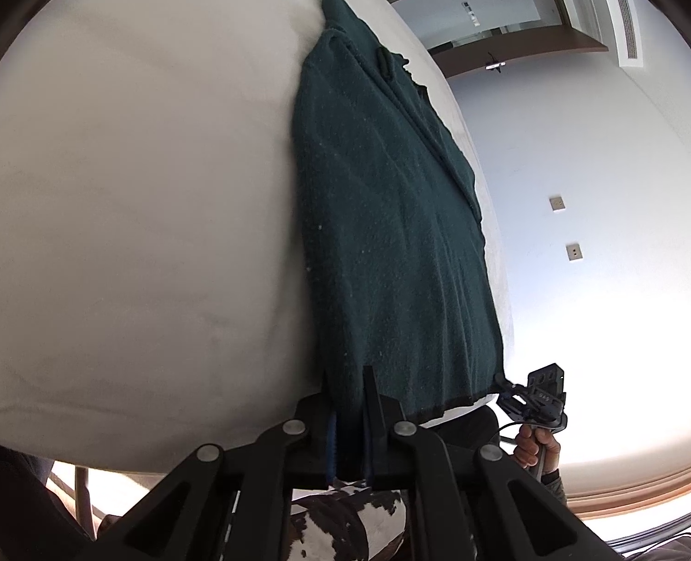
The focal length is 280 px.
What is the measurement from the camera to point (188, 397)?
8.0cm

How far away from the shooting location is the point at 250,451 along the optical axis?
0.065 m

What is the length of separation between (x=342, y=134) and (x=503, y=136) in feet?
6.619

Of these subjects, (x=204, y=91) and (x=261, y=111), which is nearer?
(x=204, y=91)

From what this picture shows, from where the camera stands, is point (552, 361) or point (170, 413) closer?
point (170, 413)

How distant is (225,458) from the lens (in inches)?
2.38

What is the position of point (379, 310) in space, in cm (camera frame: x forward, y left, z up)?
(16.1, -2.0, -1.7)

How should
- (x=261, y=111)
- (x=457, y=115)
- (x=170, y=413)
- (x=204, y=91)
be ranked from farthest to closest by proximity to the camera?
(x=457, y=115)
(x=261, y=111)
(x=204, y=91)
(x=170, y=413)

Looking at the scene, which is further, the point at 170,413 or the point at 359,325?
the point at 359,325

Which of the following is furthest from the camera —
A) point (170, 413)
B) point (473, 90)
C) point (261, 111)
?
point (473, 90)

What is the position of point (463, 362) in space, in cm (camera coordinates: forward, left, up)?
(25.3, -11.7, -8.0)

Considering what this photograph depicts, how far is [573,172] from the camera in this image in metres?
1.231

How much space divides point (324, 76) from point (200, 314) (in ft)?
0.621

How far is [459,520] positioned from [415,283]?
0.584 feet

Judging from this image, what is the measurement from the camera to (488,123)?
1649mm

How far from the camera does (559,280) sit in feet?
4.037

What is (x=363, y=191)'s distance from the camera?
171mm

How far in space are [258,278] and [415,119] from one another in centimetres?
31.2

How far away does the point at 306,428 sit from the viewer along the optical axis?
2.95 inches

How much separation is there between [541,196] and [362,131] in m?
1.713

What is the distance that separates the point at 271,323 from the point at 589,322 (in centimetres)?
167.7

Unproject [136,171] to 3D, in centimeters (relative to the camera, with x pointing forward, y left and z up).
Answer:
(7.4, 7.4, 4.0)

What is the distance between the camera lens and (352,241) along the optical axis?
0.151 m
